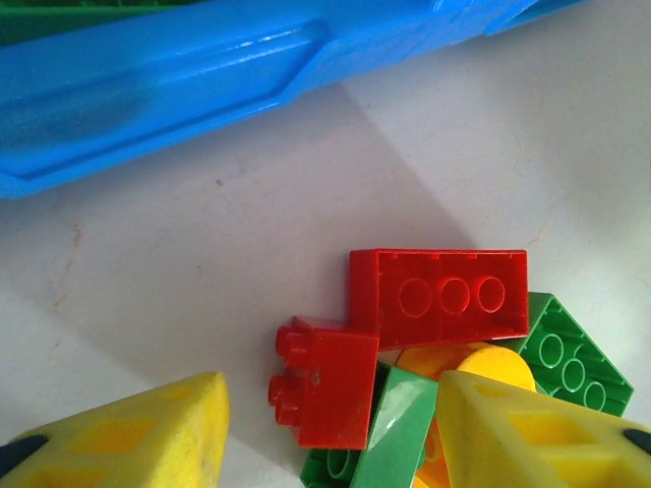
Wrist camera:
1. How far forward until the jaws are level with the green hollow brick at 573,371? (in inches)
Estimated 2.0 in.
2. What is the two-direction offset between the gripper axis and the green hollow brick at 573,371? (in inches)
Go 3.8 in right and 1.7 in down.
